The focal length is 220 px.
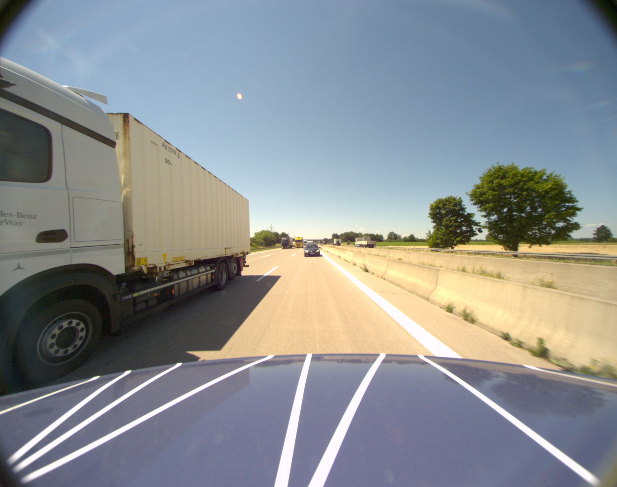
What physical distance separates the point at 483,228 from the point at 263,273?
3369 cm

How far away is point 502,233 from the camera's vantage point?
2797 centimetres

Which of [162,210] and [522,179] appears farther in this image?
[522,179]

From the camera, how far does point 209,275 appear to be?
6.53m

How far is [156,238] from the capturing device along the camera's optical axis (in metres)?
4.30

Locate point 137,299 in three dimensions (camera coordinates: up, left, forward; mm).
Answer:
(-979, 3143, 3962)

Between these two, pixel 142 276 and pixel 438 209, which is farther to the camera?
pixel 438 209

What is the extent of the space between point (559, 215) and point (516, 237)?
4542mm

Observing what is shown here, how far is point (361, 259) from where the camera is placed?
13.2 m

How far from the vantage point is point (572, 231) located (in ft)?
77.3

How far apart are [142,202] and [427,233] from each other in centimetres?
5035

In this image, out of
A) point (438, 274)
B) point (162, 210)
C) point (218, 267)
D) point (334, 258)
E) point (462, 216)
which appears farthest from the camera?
point (462, 216)

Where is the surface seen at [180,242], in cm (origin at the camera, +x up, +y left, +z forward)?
(7, 304, 508)

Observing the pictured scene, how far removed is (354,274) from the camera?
11078 millimetres

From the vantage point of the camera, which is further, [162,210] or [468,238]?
[468,238]

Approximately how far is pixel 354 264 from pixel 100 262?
41.8 feet

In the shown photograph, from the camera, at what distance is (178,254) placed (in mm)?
4967

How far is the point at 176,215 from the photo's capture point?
16.2 ft

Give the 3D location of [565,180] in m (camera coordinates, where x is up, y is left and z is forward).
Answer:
(6.99, -27.48, 23.29)

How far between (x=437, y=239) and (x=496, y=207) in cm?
1732

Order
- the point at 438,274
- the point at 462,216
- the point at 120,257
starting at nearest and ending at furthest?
the point at 120,257, the point at 438,274, the point at 462,216

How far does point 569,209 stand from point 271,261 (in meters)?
32.9

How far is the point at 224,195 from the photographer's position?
25.7 ft
